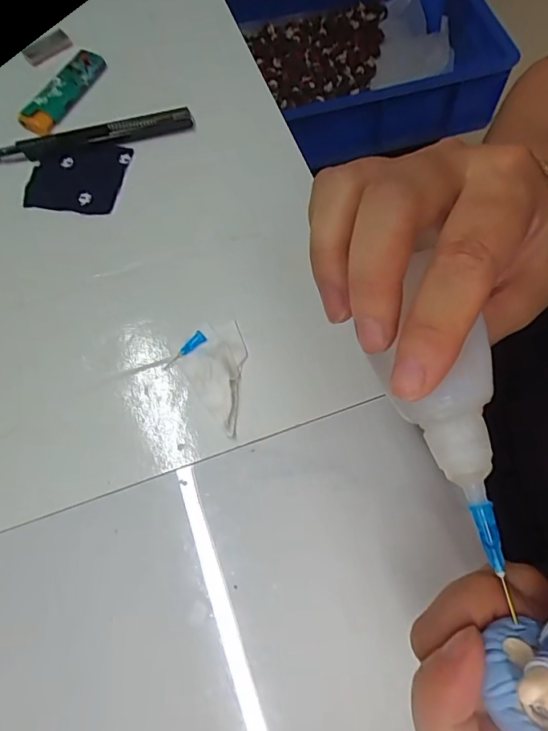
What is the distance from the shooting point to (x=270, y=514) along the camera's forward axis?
0.257 meters

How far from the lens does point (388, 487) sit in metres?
0.256

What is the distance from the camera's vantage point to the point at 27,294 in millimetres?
383

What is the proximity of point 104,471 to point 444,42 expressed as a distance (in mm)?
935

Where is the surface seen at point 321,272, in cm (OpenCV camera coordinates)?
(1.5, -2.9, 15.0)

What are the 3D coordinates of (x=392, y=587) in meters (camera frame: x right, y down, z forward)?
(0.059, 0.111, 0.242)

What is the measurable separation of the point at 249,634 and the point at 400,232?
0.206 m

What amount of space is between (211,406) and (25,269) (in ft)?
0.675

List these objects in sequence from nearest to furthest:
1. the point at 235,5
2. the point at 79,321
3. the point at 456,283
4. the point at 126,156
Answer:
the point at 456,283, the point at 126,156, the point at 79,321, the point at 235,5

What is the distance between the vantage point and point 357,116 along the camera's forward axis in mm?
756

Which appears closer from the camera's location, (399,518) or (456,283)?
(456,283)

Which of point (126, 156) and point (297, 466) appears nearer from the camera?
point (297, 466)

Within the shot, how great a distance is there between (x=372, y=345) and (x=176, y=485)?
0.163 meters

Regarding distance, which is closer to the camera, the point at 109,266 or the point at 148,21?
the point at 109,266

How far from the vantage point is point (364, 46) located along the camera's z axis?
0.929 metres

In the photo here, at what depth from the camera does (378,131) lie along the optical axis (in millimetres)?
783

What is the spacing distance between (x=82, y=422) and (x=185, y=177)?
0.262m

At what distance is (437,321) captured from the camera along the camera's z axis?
0.128m

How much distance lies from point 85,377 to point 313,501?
0.914 ft

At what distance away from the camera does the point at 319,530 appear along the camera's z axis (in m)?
0.254

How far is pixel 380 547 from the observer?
0.248 m

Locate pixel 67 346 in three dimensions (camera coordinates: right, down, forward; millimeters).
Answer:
(-181, -17, 425)

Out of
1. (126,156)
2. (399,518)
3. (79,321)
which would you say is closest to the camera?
(399,518)
